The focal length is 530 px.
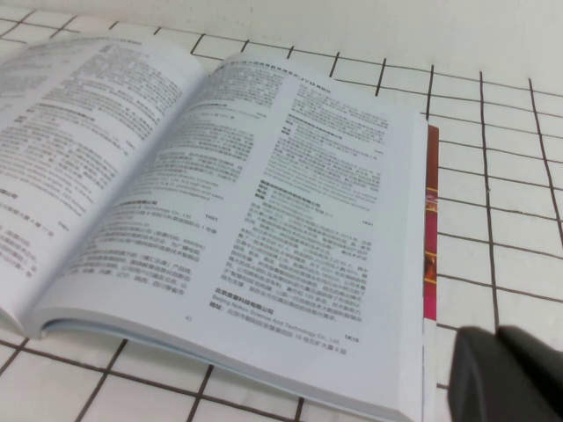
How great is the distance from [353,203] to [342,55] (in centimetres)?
26.0

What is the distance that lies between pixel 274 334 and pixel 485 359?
187 millimetres

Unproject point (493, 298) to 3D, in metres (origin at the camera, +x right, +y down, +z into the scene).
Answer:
(0.131, 0.047, 0.329)

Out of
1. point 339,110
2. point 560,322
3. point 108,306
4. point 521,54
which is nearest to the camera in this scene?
point 108,306

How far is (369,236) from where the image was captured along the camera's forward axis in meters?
0.34

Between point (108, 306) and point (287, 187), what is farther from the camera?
point (287, 187)

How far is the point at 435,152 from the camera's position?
1.402 ft

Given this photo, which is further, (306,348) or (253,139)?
(253,139)

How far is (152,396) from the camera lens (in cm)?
26.6

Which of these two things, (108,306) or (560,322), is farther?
(560,322)

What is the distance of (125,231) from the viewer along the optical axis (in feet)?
0.99

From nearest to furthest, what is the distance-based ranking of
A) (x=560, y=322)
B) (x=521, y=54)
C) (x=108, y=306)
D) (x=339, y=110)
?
1. (x=108, y=306)
2. (x=560, y=322)
3. (x=339, y=110)
4. (x=521, y=54)

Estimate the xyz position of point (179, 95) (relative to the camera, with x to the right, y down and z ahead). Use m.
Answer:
(-0.079, -0.102, 0.426)

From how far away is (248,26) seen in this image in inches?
22.51

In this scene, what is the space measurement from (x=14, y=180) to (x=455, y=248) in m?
0.28

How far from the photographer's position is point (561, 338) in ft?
1.02

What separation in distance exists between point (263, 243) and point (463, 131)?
250 mm

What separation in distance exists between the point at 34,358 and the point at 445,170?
315 millimetres

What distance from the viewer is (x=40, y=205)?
314 mm

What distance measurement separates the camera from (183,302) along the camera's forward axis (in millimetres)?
266

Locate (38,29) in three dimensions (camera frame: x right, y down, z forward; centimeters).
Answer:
(-25.2, -20.2, 56.3)

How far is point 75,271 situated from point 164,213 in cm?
5.7

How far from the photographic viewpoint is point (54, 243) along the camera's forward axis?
30.7 cm
